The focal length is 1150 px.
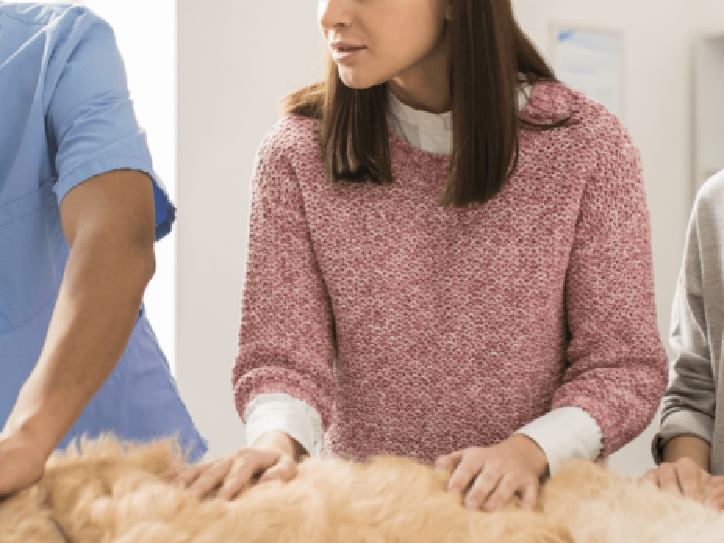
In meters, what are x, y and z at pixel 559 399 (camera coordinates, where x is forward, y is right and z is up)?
(1.50, 0.25, -0.17)

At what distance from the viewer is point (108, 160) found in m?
1.57

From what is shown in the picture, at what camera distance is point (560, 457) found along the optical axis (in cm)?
139

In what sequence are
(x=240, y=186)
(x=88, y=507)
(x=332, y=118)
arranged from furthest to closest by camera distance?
(x=240, y=186) > (x=332, y=118) > (x=88, y=507)

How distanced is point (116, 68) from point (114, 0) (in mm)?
1862

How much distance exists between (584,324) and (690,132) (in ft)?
9.98

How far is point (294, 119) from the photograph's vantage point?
1.70 meters

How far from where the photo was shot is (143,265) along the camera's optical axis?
1.51 m

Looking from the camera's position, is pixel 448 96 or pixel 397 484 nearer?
pixel 397 484

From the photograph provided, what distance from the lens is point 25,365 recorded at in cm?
168

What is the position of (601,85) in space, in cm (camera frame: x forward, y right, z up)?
(419, 85, 66)

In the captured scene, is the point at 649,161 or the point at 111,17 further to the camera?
the point at 649,161

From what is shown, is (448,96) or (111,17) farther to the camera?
(111,17)

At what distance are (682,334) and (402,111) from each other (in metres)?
0.55

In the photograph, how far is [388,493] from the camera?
1.22 m

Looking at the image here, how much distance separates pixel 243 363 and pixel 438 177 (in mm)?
376

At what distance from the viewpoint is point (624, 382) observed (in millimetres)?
1494

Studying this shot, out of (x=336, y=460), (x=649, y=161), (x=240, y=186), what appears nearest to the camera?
(x=336, y=460)

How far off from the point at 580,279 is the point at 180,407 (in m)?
0.66

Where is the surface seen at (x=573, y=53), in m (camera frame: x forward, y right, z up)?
(4.14, 0.74, 0.77)

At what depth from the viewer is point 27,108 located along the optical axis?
172cm

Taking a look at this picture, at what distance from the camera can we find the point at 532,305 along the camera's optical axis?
5.10 feet

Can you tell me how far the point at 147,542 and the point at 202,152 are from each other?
2.27 meters
